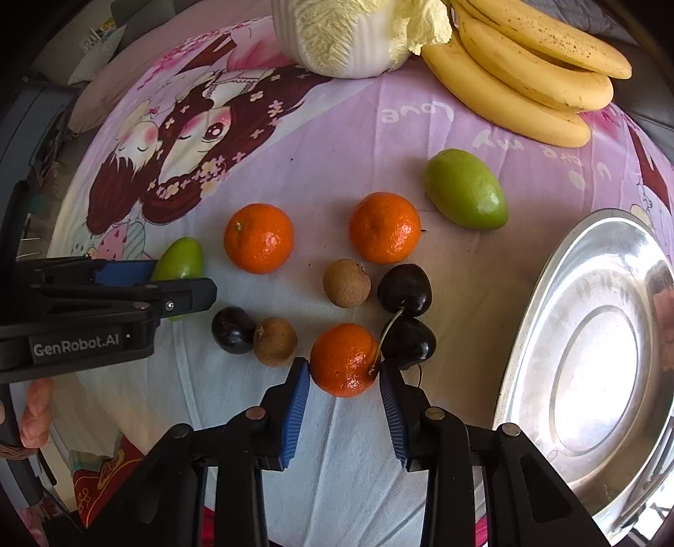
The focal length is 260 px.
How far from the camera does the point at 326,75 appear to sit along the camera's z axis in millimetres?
158

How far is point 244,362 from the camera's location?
0.490 ft

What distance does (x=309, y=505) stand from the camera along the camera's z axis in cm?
13.0

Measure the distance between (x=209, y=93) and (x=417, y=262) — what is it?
0.265 metres

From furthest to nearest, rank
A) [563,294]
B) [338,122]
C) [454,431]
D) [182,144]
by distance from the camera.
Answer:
[182,144] → [338,122] → [563,294] → [454,431]

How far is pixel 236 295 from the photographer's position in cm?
15.5

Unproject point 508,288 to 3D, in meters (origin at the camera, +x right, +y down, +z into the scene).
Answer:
(0.097, -0.005, 0.128)

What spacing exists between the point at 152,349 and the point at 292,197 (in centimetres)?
12.1

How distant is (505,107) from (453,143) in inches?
2.23

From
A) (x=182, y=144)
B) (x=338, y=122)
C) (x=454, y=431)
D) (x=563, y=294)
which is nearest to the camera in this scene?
(x=454, y=431)

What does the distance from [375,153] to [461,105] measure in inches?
3.46

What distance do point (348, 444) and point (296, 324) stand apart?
77 millimetres

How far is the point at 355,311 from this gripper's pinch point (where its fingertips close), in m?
0.032

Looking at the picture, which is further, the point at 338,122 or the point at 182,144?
the point at 182,144

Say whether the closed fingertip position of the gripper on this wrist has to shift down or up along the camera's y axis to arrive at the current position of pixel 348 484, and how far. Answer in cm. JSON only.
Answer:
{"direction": "down", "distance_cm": 7.9}

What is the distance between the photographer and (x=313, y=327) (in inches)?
5.70

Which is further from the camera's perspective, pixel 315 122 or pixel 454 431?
pixel 315 122

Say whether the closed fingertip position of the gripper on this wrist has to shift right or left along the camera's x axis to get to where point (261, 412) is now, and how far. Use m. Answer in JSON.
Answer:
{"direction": "left", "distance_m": 0.027}

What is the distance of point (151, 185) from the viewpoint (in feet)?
0.606

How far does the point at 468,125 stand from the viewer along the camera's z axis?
14.0 centimetres

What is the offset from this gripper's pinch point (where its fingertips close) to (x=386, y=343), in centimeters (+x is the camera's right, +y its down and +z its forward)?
(2.0, -1.4, -0.6)

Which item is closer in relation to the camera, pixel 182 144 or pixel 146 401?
pixel 146 401

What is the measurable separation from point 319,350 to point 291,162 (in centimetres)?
12.6

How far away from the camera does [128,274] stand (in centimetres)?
13.2

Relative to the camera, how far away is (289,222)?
0.454ft

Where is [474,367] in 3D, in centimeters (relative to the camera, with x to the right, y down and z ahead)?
(7.4, 4.0, 12.7)

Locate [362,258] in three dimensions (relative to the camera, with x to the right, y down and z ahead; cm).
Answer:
(1.2, -2.2, 14.3)
